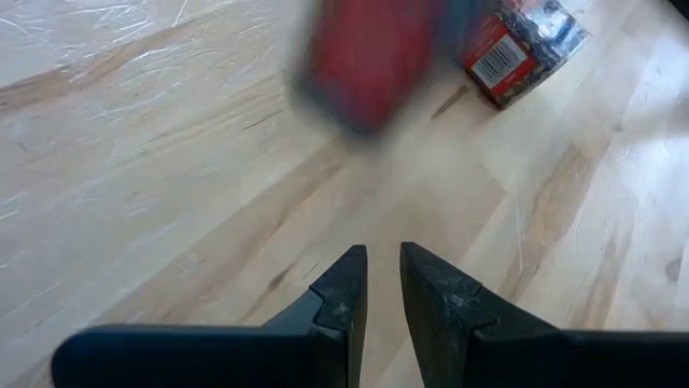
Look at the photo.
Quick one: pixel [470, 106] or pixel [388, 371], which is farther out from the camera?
pixel [470, 106]

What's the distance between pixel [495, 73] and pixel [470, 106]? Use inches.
1 inch

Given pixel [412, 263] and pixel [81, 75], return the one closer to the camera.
pixel [412, 263]

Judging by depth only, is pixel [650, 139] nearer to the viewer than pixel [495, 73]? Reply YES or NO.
NO

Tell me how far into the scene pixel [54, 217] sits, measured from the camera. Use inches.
5 inches

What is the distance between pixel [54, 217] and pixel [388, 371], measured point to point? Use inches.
5 inches

